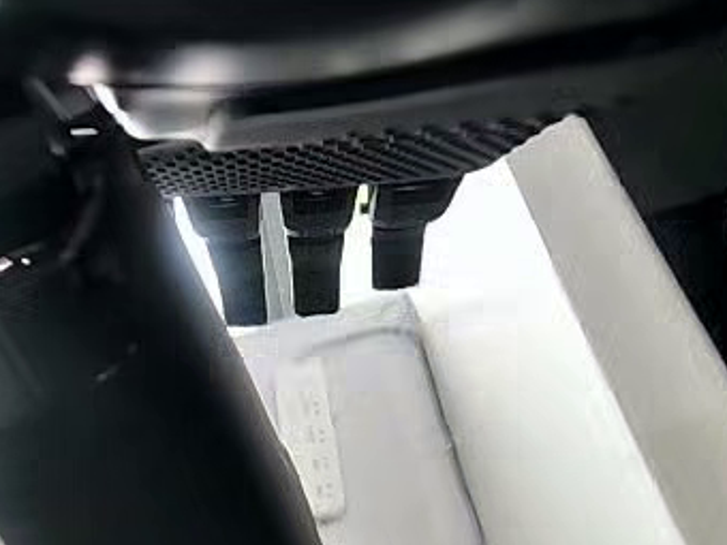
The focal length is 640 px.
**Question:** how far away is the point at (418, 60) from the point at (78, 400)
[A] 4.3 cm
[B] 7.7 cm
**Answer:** A

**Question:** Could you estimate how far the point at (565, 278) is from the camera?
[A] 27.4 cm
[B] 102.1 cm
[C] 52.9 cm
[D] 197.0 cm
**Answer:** A

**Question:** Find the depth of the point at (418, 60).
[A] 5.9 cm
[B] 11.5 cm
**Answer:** A

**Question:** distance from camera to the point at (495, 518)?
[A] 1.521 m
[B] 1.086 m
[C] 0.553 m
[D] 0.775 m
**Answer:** C

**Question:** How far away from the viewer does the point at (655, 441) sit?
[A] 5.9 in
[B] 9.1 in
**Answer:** B

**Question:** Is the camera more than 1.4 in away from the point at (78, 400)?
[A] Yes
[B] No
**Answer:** A

